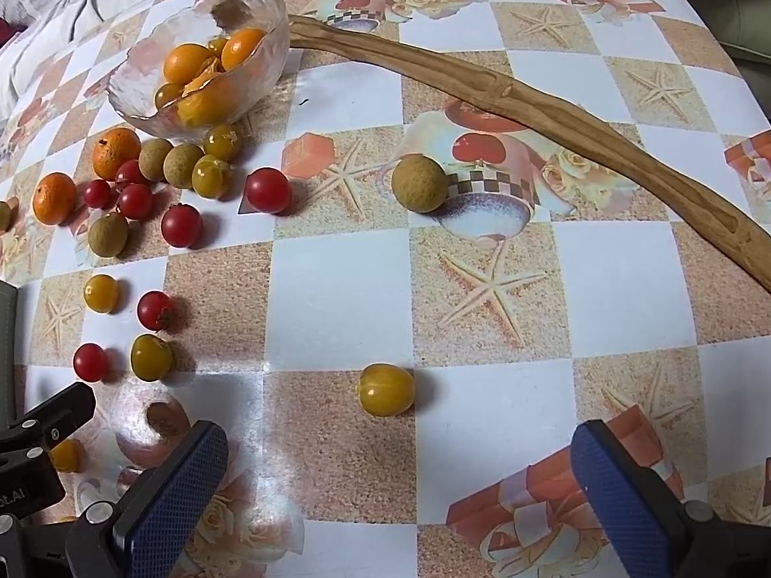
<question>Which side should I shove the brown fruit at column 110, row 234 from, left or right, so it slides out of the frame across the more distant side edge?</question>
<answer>left</answer>
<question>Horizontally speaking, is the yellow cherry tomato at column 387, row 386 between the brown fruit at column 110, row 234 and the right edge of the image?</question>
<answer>yes</answer>
